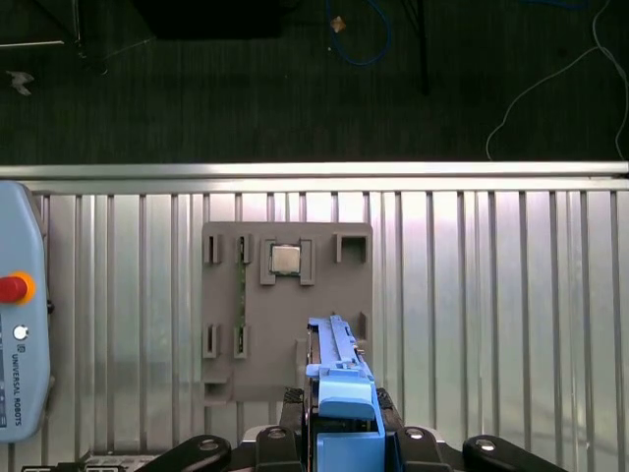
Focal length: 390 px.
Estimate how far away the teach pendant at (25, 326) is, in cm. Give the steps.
Actual size ~ 28.3 cm
Edges: (25, 186), (25, 439)
Apparent size = 439 - 186 = 253 px
Depth = focal length * actual size / apparent size = 390 * 28.3 / 253 = 43.6 cm
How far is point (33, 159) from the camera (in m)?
1.274
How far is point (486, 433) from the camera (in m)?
0.480
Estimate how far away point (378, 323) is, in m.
0.481
